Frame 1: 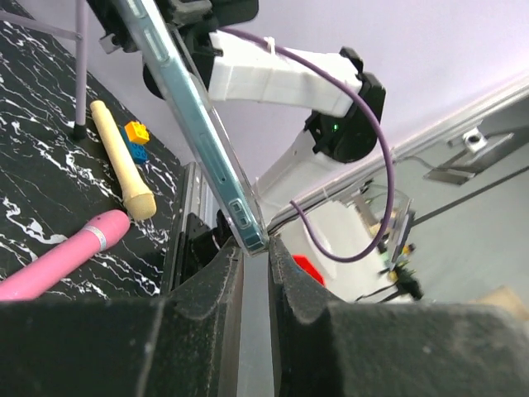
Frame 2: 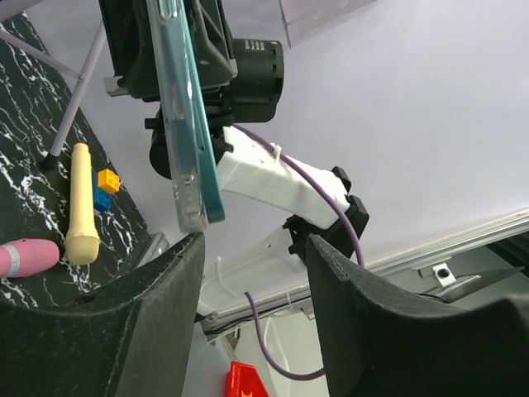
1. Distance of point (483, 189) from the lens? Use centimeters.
~79.4cm.
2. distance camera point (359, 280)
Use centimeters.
~9.0cm.
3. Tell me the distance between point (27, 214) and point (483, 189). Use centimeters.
~94.8cm.
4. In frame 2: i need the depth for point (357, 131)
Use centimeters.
~72.1cm.
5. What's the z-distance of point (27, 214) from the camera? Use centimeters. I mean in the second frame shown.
~44.9cm.
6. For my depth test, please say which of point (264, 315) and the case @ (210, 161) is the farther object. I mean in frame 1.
Point (264, 315).
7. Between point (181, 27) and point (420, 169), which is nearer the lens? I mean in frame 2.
Point (181, 27).
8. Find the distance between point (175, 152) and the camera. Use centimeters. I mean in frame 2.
~11.8cm.
